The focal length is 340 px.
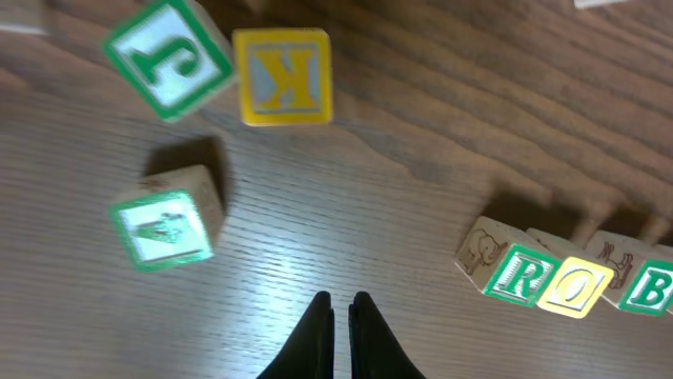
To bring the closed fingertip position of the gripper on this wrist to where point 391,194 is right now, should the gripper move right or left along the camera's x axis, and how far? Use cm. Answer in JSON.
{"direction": "right", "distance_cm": 2.7}

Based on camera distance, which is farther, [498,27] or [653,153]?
[653,153]

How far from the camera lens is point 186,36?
106 millimetres

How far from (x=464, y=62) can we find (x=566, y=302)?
0.413ft

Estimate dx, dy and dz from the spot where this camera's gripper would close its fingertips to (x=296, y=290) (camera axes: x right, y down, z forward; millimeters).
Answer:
(-21, 18, 83)

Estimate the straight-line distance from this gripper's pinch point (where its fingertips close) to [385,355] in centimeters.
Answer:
3.7

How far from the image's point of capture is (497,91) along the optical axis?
0.156 meters

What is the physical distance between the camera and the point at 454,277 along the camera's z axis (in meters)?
0.189

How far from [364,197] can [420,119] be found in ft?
0.146

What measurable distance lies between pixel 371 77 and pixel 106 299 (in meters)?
0.165

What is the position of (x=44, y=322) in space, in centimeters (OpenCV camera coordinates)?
(-14.5, 6.5, 16.6)

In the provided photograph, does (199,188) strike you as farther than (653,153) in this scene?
No

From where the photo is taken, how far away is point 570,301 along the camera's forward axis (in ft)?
0.544

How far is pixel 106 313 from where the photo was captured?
0.554 feet

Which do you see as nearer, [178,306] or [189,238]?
[189,238]

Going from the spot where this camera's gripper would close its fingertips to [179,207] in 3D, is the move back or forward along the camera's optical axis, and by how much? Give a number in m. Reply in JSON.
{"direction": "forward", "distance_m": 0.029}

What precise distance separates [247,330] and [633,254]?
201 millimetres

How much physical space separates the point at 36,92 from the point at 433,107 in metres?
0.163

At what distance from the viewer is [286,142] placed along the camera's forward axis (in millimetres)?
152

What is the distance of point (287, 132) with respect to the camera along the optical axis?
0.150 meters

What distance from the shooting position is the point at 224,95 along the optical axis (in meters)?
0.141

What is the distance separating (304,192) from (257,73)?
0.208ft

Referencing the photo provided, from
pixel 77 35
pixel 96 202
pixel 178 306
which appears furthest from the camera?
pixel 178 306

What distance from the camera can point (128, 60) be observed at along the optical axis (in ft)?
0.348

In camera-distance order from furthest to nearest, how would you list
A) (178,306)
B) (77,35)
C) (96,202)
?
(178,306) > (96,202) > (77,35)

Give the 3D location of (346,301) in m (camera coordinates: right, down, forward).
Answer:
(0.004, 0.060, 0.185)

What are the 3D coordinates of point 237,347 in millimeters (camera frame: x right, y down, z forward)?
(-56, 86, 186)
